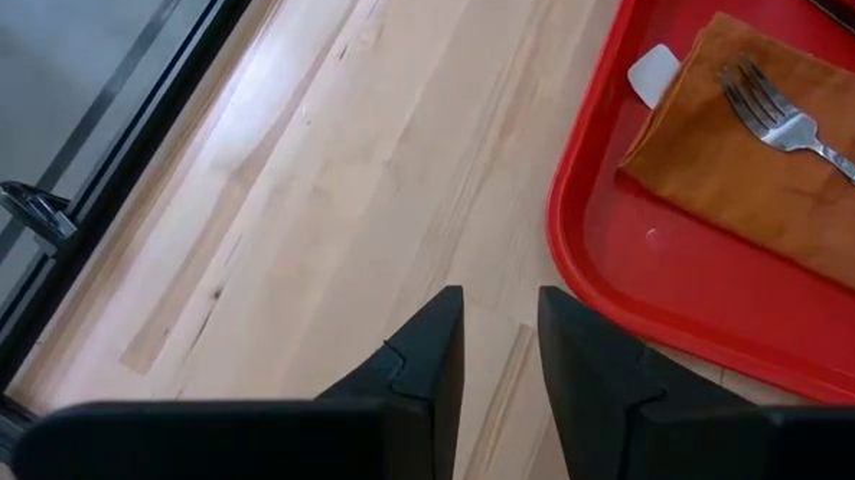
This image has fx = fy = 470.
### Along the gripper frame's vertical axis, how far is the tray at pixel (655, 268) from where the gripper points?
Down 5.6 cm.

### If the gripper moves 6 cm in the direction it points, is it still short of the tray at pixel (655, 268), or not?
Yes.

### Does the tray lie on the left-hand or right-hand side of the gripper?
Right.

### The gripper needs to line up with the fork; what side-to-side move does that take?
Right 17.2 cm.

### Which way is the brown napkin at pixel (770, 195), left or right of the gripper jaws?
Right.

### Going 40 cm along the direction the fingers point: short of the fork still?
No.

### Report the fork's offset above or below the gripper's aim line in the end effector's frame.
Up 2.2 cm.

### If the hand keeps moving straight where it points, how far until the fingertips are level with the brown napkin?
15.4 cm.

